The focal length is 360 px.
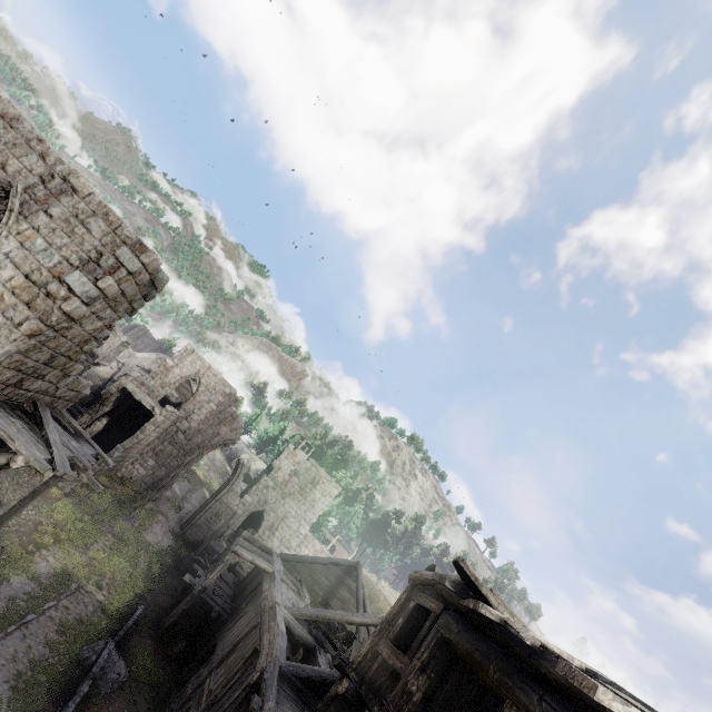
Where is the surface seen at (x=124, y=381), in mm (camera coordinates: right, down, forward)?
(-15882, 1714, 24375)

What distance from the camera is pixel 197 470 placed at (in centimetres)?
4572

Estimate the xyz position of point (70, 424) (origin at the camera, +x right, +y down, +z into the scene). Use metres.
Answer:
(-9.50, 2.28, 11.85)

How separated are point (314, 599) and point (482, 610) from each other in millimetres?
21800

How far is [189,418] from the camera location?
30.1 metres

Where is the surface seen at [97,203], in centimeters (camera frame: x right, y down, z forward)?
(-640, -379, 881)

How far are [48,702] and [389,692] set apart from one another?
38.7ft

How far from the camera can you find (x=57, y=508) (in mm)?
18438

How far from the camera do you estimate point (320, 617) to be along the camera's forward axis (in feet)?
48.6

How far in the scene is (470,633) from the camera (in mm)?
6344

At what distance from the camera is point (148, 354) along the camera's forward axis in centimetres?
6088

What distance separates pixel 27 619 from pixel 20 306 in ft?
40.1

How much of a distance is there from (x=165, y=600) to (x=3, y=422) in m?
17.2

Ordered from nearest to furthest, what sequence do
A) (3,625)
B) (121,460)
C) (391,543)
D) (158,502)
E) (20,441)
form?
1. (20,441)
2. (3,625)
3. (121,460)
4. (158,502)
5. (391,543)

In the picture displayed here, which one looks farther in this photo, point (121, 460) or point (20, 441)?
point (121, 460)

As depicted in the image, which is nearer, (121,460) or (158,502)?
(121,460)

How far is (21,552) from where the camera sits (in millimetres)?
14797

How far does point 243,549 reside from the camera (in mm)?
19016

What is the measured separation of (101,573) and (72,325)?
606 inches

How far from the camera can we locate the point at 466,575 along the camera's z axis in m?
6.33

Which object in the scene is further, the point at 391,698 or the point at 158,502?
the point at 158,502

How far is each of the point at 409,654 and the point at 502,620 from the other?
3.09m

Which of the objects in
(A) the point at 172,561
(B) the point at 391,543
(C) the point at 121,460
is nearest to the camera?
(A) the point at 172,561
